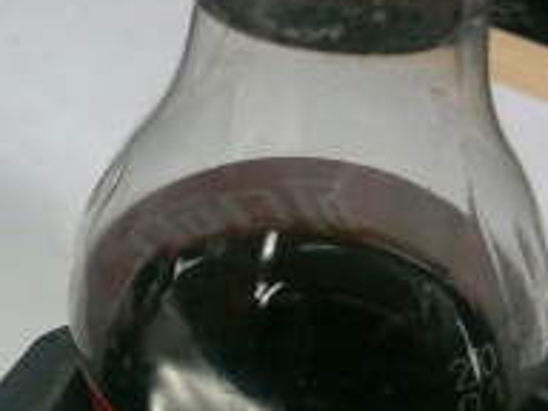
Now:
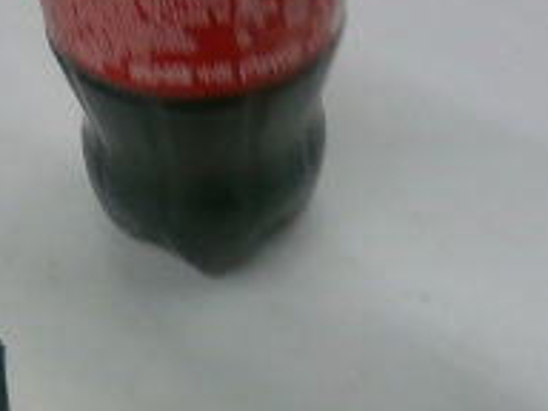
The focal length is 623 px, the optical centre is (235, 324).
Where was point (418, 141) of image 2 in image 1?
hidden
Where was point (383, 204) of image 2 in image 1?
out of view
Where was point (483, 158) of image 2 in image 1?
hidden
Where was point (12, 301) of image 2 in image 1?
out of view
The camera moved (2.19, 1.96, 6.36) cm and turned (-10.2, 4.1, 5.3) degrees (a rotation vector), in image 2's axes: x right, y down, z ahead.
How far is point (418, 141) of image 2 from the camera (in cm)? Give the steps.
Same point in image 1: hidden, so can't triangulate
Estimated depth ≈ 19.0 cm
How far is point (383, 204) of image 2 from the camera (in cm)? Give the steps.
Same point in image 1: out of view, so can't triangulate
Estimated depth ≈ 17.9 cm
